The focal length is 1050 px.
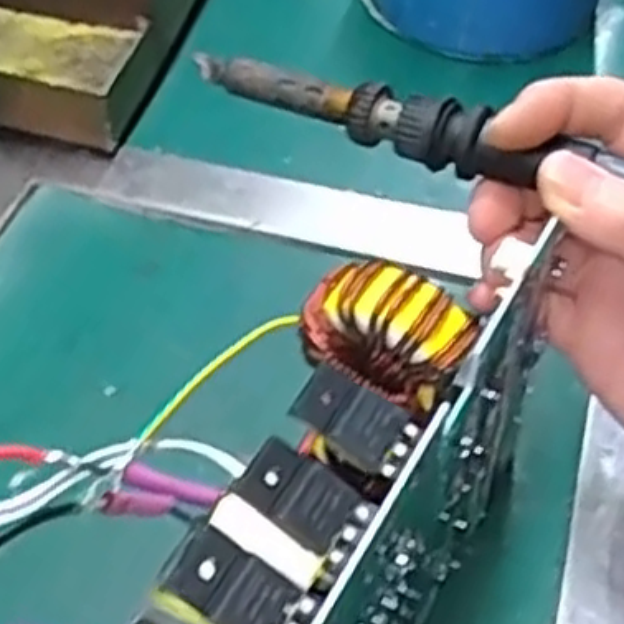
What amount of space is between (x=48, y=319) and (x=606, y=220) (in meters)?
0.235

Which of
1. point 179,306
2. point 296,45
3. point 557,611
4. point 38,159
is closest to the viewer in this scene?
point 557,611

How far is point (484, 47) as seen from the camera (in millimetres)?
499

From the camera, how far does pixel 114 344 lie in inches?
16.14

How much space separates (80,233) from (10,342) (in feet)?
0.183

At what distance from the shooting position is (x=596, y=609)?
1.071 ft

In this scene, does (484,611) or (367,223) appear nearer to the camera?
(484,611)

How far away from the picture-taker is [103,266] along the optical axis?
42.9cm

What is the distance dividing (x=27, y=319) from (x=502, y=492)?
0.190 meters

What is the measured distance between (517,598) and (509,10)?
277 millimetres

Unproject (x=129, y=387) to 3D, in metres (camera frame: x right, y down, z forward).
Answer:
(-0.066, 0.027, 0.396)

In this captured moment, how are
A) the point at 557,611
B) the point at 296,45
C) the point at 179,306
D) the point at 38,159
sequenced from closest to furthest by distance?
the point at 557,611 < the point at 179,306 < the point at 38,159 < the point at 296,45

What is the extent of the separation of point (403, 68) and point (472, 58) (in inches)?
1.51

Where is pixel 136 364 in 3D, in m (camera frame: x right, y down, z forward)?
(-0.065, 0.019, 0.403)

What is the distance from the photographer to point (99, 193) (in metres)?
0.452

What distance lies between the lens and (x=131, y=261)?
43.1cm

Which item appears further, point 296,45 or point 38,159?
point 296,45

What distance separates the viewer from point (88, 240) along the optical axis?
1.429ft

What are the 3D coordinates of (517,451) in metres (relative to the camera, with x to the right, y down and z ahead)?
(0.072, 0.049, 0.367)

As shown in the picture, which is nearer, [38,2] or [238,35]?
[38,2]

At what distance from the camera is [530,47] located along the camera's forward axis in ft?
1.640

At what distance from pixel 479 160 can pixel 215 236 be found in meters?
0.165

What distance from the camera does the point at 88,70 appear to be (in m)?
0.455
